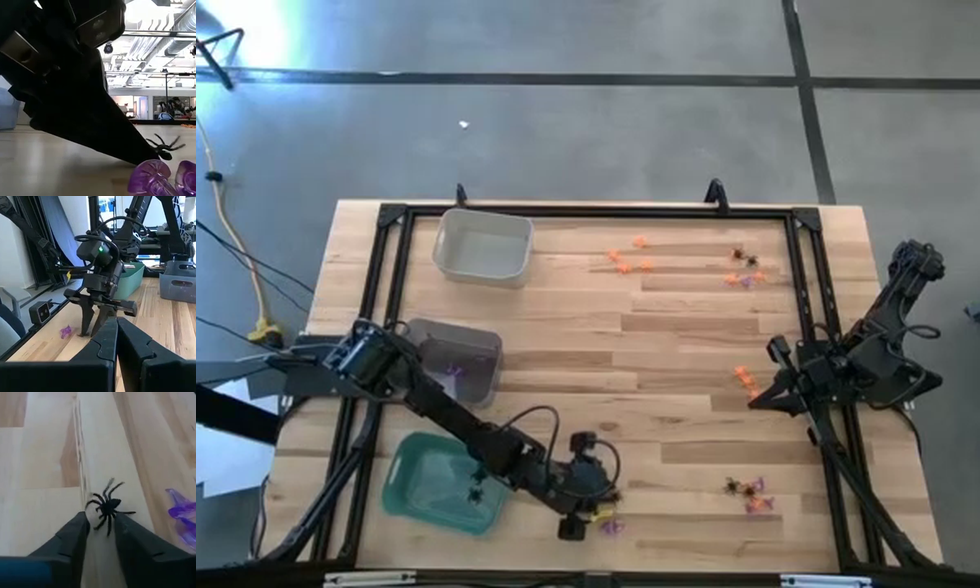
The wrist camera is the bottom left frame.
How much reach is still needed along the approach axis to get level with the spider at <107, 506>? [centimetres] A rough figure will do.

1 cm

